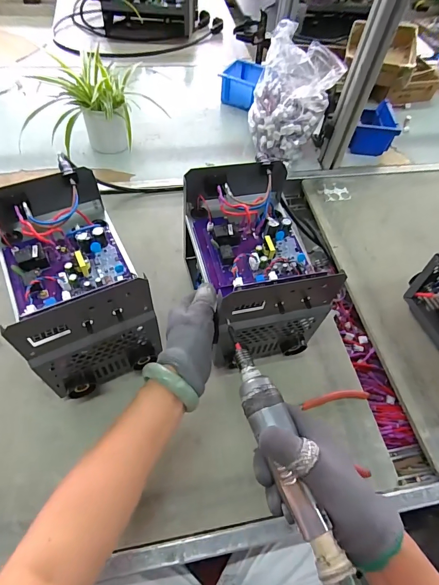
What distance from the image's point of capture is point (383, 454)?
47.9 cm

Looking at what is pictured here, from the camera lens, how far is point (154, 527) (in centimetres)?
41.5

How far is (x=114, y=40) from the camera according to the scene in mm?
1080

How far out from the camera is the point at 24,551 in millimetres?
263

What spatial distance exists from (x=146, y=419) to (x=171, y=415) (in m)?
0.026

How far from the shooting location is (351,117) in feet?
2.302

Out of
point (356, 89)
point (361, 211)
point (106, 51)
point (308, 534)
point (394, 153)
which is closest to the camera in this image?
point (308, 534)

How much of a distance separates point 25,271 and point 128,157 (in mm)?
444

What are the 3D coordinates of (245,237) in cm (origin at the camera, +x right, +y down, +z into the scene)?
(3.6, -7.6, 48.7)

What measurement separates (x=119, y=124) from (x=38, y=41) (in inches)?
29.73

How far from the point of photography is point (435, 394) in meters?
0.535

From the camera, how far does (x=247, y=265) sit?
1.504 ft

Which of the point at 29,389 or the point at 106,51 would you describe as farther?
the point at 106,51

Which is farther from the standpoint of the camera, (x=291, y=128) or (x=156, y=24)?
(x=156, y=24)

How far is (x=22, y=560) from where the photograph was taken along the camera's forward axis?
25.9cm

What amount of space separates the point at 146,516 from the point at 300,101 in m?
0.742

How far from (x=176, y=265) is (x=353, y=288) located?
1.039 feet

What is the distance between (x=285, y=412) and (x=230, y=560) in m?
0.358

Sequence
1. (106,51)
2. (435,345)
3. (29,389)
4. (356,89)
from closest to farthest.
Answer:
(29,389) → (435,345) → (356,89) → (106,51)

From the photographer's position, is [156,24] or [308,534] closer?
[308,534]

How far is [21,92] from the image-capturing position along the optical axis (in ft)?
2.863

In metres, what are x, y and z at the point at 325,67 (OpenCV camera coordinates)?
(0.209, -0.441, 0.693)

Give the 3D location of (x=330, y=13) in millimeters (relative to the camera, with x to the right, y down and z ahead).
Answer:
(362, -914, 1158)
